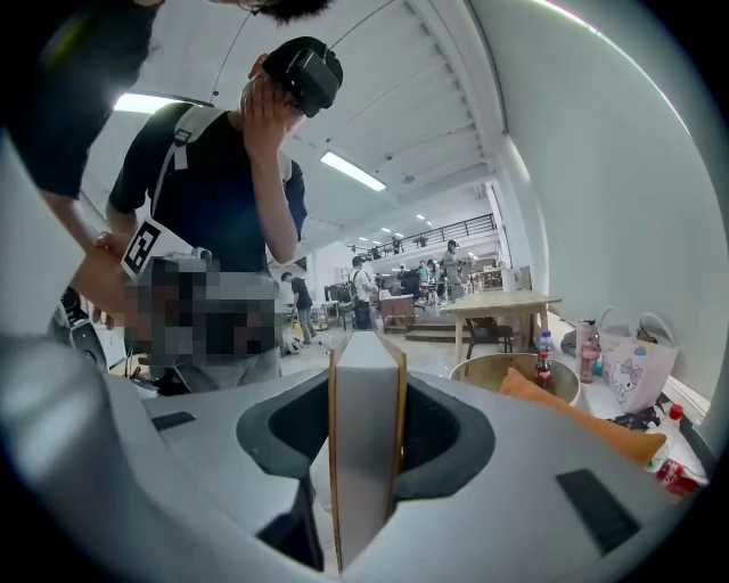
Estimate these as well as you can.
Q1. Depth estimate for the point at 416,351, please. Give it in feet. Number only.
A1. 7.7

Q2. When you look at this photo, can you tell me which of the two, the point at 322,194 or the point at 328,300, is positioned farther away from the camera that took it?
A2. point at 328,300

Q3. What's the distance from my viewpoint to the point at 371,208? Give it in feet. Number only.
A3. 12.9

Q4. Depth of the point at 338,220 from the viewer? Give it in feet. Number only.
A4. 14.2

